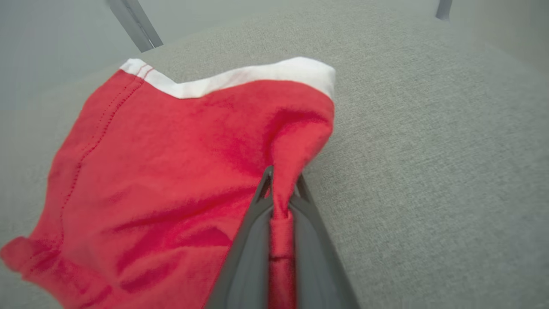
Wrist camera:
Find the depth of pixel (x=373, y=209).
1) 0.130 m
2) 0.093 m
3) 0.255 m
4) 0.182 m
1
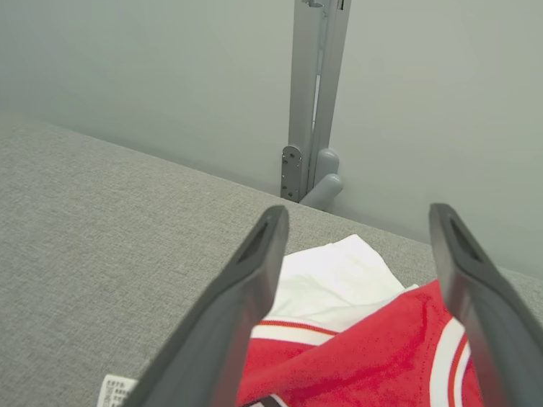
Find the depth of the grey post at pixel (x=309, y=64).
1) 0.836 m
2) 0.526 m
2
